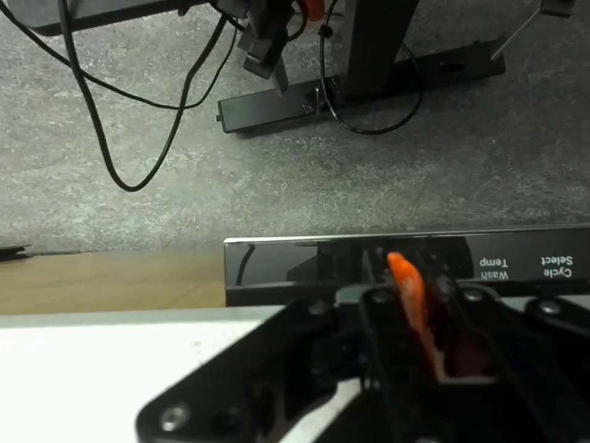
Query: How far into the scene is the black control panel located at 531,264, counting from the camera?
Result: approx. 21.8 cm
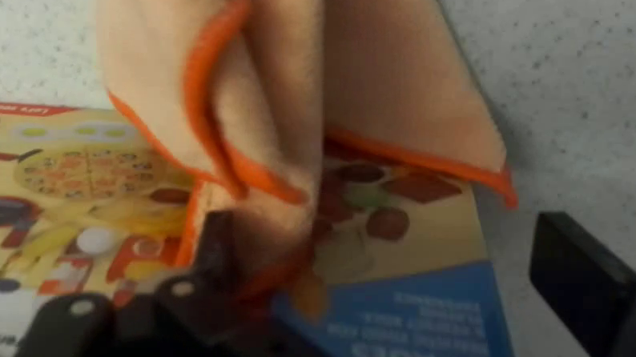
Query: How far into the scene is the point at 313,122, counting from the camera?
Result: approx. 16.2 cm
